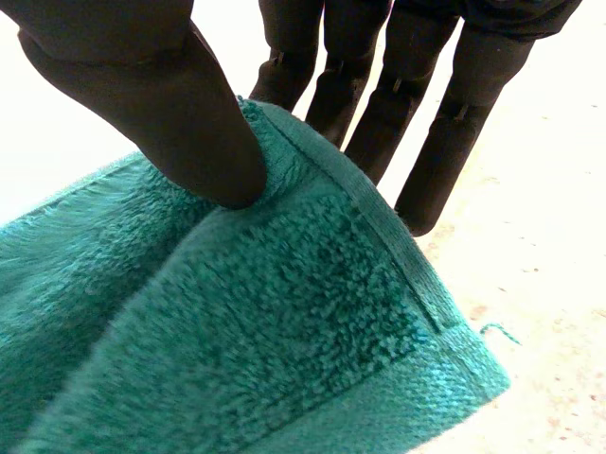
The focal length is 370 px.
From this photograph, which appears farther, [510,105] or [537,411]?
[510,105]

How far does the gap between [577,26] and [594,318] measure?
54.7cm

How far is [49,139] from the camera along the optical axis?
84.0cm

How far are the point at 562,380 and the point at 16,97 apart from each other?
3.962 feet

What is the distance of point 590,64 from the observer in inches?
26.90

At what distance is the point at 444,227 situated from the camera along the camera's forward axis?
2.337 ft

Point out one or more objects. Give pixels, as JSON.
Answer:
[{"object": "teal towel", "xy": [312, 349]}]

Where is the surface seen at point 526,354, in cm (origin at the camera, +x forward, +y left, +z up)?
(60.5, -37.2, -21.4)

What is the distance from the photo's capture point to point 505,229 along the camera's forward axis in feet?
2.194

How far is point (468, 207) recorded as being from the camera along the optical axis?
2.310ft

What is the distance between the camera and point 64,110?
85.6 cm

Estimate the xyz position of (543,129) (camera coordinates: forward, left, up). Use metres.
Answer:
(0.686, -0.453, 0.176)

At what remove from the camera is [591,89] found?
0.673 meters

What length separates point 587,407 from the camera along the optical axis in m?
0.557

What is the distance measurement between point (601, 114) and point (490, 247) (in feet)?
0.998

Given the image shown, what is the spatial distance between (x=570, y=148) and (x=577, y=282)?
0.783 ft

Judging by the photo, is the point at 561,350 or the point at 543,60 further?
the point at 543,60
